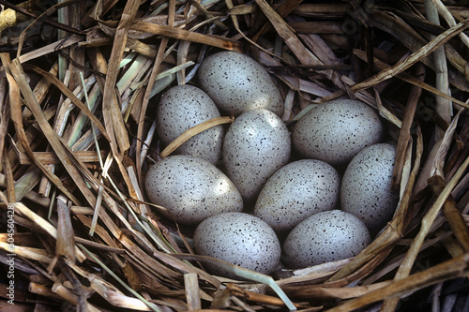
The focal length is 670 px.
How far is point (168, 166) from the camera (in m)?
0.344
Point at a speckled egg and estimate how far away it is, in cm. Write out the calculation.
Location: (190, 188)
Edges: (145, 177), (242, 202)
Apparent size = sqrt((242 - 145)**2 + (202 - 177)**2) = 100 px
Physical size ~ 5.1 cm
Distance = focal length * physical size / apparent size = 670 * 5.1 / 100 = 34.2 cm
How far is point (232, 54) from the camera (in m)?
0.371
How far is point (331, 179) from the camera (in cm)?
34.4
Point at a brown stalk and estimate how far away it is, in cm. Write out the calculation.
Location: (390, 228)
Edges: (336, 280), (420, 132)
Apparent size = sqrt((420 - 336)**2 + (280 - 132)**2) = 170 px
Physical size ~ 7.5 cm
Distance = focal length * physical size / apparent size = 670 * 7.5 / 170 = 29.6 cm
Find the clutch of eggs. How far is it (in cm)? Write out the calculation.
Location: (271, 171)
Edges: (158, 130), (391, 215)
Apparent size = sqrt((391 - 158)**2 + (215 - 130)**2) = 248 px
Physical size ~ 12.8 cm
Distance = focal length * physical size / apparent size = 670 * 12.8 / 248 = 34.6 cm
